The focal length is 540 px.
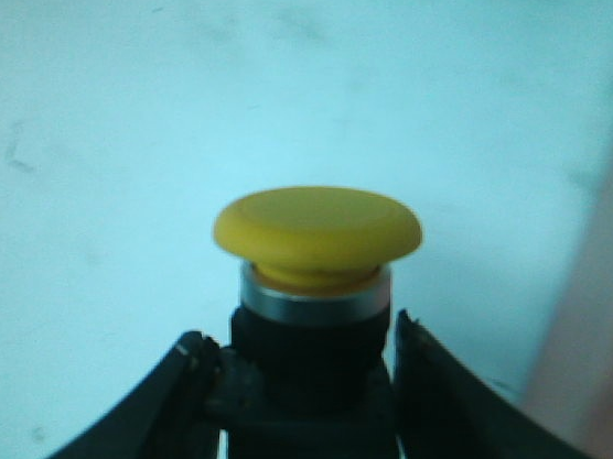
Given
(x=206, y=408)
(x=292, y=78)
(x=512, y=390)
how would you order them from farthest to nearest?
(x=292, y=78) → (x=512, y=390) → (x=206, y=408)

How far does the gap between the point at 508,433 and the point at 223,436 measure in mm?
39

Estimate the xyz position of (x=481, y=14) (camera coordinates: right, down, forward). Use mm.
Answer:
(98, -121, 308)

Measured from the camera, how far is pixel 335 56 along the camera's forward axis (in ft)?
1.051

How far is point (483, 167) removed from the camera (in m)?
0.303

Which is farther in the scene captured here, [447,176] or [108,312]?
[108,312]

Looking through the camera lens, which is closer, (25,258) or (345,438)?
(345,438)

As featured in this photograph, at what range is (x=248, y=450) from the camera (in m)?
0.096

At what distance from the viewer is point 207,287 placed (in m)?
0.325

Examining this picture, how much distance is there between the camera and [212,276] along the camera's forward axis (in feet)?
1.066

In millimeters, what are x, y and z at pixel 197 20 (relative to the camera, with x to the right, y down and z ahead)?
(-67, -130, 335)

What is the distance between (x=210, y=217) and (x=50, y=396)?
5.88 inches

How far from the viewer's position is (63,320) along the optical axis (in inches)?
13.28

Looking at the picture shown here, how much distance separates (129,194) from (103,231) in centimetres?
2.9

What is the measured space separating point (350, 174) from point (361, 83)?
54 mm

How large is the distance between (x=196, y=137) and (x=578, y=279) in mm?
229

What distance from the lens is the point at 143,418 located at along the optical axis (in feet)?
0.258

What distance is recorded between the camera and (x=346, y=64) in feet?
1.046

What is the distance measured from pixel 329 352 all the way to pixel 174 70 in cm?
28.0

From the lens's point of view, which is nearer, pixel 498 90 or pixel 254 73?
pixel 498 90

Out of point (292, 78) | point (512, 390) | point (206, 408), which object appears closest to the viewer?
point (206, 408)

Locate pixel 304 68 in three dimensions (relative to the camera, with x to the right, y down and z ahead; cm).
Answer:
(-0.1, -9.6, 32.3)

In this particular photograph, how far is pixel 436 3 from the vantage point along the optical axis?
31.2cm
